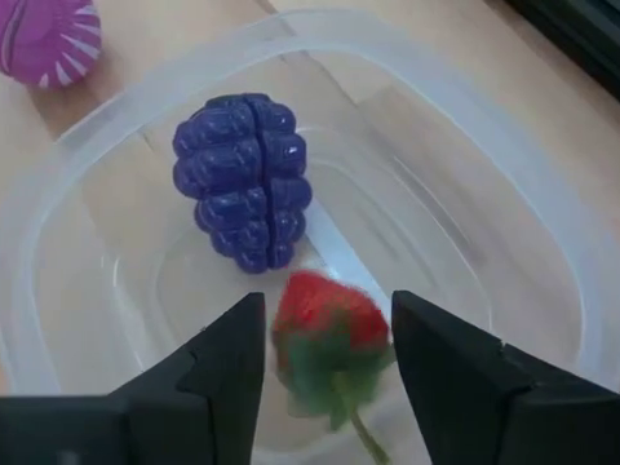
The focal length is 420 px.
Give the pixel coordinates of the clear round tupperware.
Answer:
(29,246)

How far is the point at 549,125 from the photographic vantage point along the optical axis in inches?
7.55

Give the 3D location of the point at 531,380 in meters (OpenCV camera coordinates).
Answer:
(0.032, 0.022, 0.062)

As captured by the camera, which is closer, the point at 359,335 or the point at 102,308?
the point at 359,335

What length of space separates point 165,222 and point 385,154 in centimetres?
10.2

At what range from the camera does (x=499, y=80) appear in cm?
20.0

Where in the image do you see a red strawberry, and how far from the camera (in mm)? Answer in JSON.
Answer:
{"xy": [319, 339], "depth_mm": 100}

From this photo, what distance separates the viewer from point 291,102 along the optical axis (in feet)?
0.656

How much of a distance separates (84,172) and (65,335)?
0.074m

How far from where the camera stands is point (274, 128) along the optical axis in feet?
0.460

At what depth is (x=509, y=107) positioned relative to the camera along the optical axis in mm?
195

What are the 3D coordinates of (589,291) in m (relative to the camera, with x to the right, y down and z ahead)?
(0.108, 0.023, 0.167)

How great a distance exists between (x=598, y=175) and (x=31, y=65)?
25.2 centimetres

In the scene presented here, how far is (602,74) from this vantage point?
0.195m

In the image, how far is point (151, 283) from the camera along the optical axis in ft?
0.569

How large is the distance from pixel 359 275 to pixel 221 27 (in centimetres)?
14.9

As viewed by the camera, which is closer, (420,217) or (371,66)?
(420,217)

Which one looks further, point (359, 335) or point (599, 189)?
point (599, 189)

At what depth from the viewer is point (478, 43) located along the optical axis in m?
0.208
